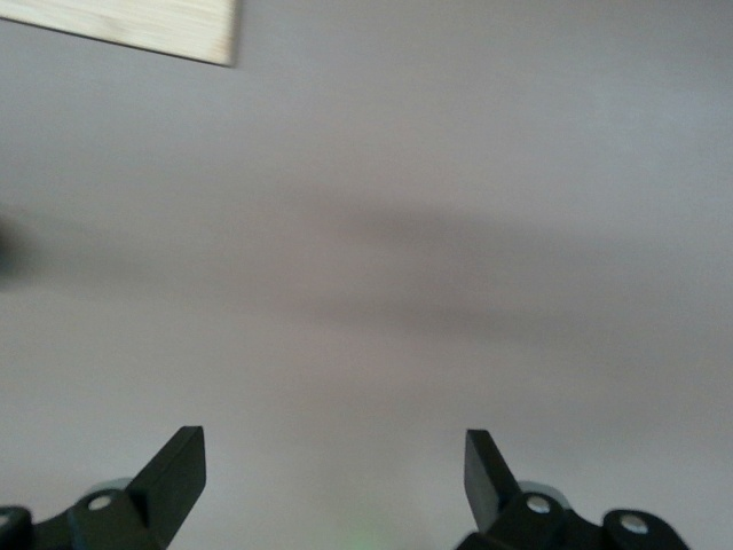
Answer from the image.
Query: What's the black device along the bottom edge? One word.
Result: Gripper
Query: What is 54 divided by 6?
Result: It's 9
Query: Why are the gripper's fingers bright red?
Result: They aren't red; the gripper's fingers are black.
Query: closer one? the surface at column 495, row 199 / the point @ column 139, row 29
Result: the point @ column 139, row 29
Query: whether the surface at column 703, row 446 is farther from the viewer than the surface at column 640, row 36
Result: yes
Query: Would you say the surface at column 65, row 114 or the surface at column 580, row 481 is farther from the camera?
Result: the surface at column 580, row 481
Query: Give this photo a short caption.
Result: A black two-fingered gripper faces a plain grey surface, with the corner of a pale wood-like panel at the top left.
